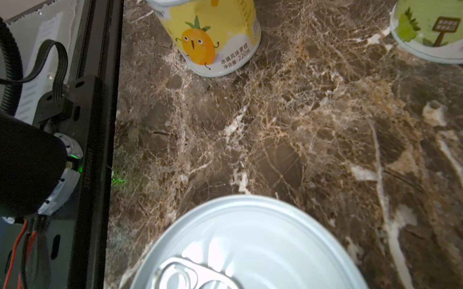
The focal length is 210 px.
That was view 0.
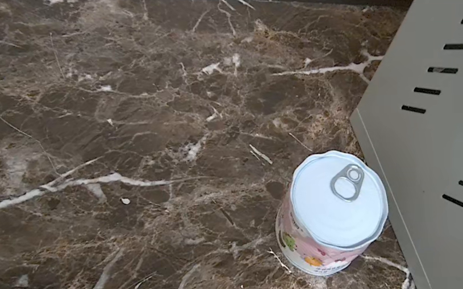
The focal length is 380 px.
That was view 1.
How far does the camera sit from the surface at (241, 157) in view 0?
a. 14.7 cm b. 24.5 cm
a. 14.7 cm
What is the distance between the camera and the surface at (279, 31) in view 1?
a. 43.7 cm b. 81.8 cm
a. 43.7 cm
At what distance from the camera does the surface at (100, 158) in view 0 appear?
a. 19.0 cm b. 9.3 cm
a. 19.0 cm
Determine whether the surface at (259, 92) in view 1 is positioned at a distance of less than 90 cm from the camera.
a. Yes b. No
a. Yes
